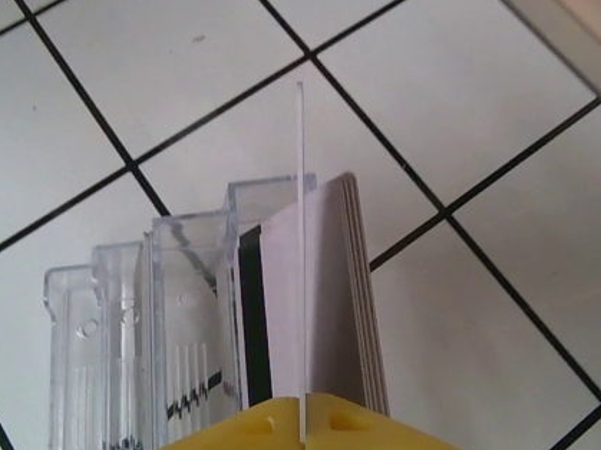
- I'd like the distance from the camera to the point at (550, 242). (Unit: centimeters) A rough figure will do.
- about 25 cm
- In this picture, how far from the camera is the point at (469, 72)? (Unit: centimeters) A rough figure will do.
- about 27 cm
- Looking at this photo, what's the depth of the point at (409, 197)? (Unit: centimeters) A rough figure will do.
- about 25 cm
